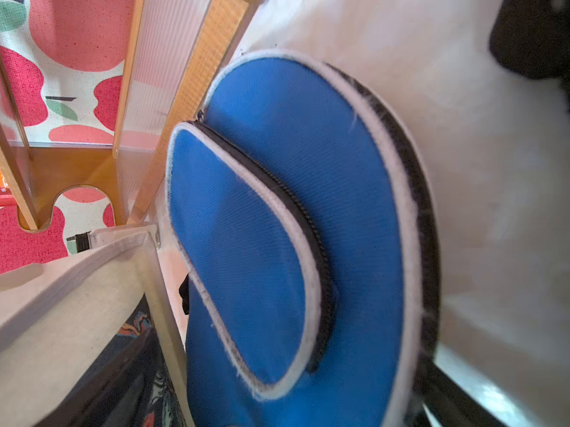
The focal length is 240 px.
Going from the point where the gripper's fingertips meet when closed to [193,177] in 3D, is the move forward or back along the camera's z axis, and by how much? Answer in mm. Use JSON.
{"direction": "forward", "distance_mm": 39}

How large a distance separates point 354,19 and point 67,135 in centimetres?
66.6

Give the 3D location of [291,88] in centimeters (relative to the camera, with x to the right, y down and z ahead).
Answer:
(0.2, -4.3, 8.7)

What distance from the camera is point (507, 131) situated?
0.264ft

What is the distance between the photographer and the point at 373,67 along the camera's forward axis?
0.105 metres

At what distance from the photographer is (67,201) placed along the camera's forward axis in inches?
20.52

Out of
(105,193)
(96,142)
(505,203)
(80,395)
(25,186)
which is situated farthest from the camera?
(96,142)

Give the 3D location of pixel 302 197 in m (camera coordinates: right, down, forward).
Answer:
(0.006, -0.005, 0.086)

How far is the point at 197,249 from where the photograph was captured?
0.443 feet

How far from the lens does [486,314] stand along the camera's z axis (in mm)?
90

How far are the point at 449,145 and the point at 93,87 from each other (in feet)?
1.960

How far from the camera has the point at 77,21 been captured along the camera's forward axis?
339mm

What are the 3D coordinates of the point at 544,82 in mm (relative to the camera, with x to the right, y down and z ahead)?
(74, -35, 74)

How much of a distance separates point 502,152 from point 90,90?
621mm

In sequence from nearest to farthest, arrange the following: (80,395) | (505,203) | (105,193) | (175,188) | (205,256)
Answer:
(80,395)
(505,203)
(205,256)
(175,188)
(105,193)

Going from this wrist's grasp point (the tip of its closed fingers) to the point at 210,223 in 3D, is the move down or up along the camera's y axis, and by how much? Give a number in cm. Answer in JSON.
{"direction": "up", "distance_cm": 4.3}

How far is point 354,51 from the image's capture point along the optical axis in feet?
0.360

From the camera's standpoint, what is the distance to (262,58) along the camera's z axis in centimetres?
9.7

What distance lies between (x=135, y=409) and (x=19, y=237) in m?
0.636

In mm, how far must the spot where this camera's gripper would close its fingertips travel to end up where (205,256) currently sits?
56

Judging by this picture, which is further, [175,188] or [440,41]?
[175,188]

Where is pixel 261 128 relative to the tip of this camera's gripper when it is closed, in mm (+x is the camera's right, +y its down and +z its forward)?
(-3, -82, 4)

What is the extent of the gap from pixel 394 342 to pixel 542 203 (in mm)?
60

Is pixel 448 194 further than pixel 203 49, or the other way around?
pixel 203 49

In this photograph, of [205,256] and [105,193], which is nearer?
[205,256]

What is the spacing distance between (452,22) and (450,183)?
0.169 ft

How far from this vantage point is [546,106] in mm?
74
